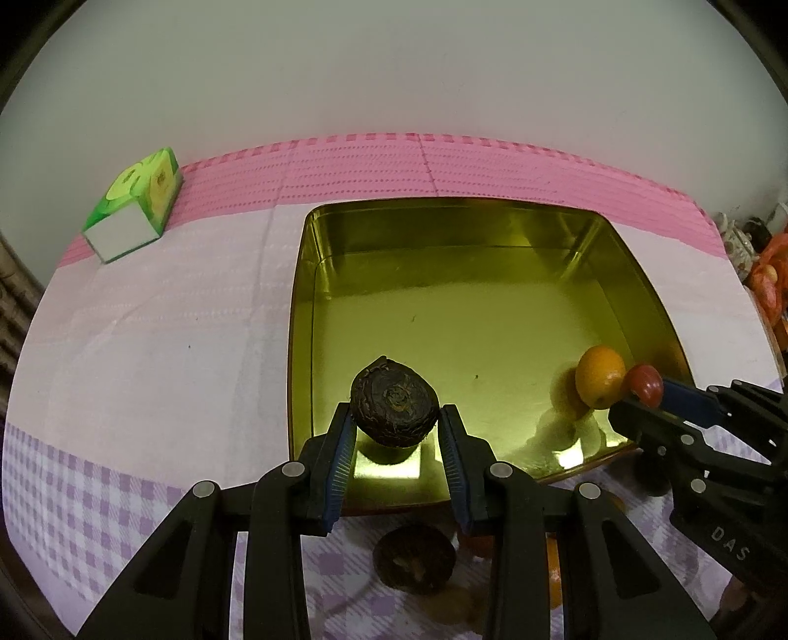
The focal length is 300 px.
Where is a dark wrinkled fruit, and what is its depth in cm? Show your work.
Position in the image: (395, 407)
Edges: (357, 375), (427, 433)
Apparent span = √((427 − 357)² + (433 − 375)²) = 91 px
Actual span ≈ 3.5 cm
Depth = focal length × actual span / apparent span = 300 × 3.5 / 91 = 11.5 cm
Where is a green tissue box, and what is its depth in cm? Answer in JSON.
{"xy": [146, 216], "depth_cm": 21.8}
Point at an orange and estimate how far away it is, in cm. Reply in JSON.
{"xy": [600, 372], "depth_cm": 14.7}
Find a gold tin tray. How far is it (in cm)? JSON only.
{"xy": [488, 296], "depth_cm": 20.8}
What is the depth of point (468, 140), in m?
0.338
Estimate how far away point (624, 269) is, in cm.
18.4
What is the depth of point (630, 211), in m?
0.296
